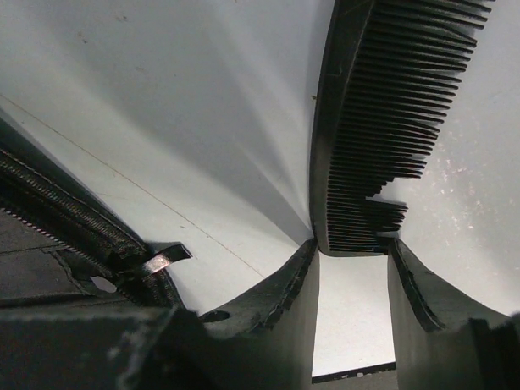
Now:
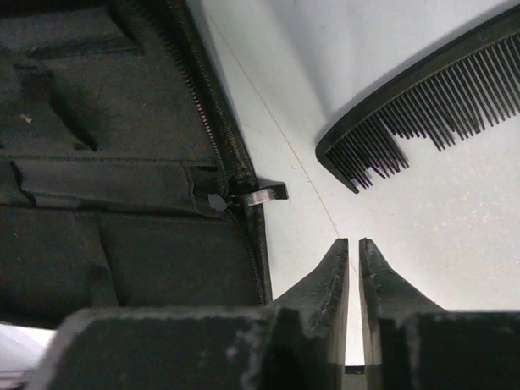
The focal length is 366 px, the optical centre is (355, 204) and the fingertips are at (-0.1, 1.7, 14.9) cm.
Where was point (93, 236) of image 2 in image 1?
out of view
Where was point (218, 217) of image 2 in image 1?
[112, 297]
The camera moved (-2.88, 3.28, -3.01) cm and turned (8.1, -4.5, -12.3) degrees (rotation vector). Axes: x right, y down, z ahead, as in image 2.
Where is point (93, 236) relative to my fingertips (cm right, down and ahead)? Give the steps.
Same point in image 1: out of view, so can't triangulate
Depth by eye ≈ 21.8 cm
Right of the camera ≈ -15.8 cm
Down from the camera ≈ 1.9 cm
From the fingertips = (right, down, depth) − fingertips = (-15.8, 1.9, 21.8) − (-0.1, 1.7, 14.9) = (-15.7, 0.2, 6.9) cm
Is that point where the fingertips would close? no
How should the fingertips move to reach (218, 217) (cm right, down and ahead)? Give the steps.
Same point in image 1: (112, 297)
Lens distortion: small
Corrected for the turn = (112, 297) rotated by (-8.1, 4.5, 12.3) degrees = (124, 297)
Disparity in x = 124 − 218 = -94 px
Pixels from centre = 124 − 355 = -231 px
Depth = (focal length × move right − pixels from centre × move ahead) / disparity = (366 × (-2.88) − (-231) × (-3.01)) / (-94) = (-1054.08 − 695.31) / (-94) = -1749.39 / (-94) = 18.6 cm
Right of the camera = (x − centre x) × depth / focal length = (218 − 355) × 18.6 / 366 = -7.0 cm
Down from the camera = (y − centre y) × depth / focal length = (217 − 204) × 18.6 / 366 = 0.7 cm
From the fingertips = (right, down, depth) − fingertips = (-7.0, 0.7, 18.6) − (-0.1, 1.7, 14.9) = (-6.9, -1.0, 3.7) cm
Is that point where the fingertips would close? no
